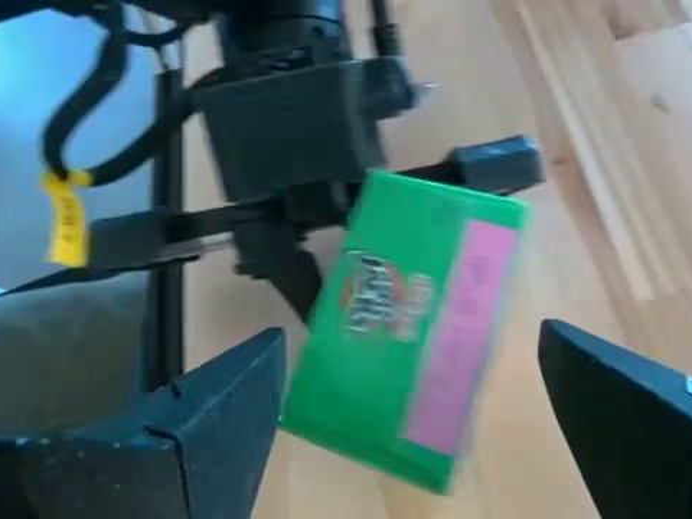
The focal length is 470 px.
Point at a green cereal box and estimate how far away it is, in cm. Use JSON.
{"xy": [411, 302], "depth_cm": 11.6}
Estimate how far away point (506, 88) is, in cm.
27.5
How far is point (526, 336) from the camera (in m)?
0.222
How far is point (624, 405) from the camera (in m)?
0.074
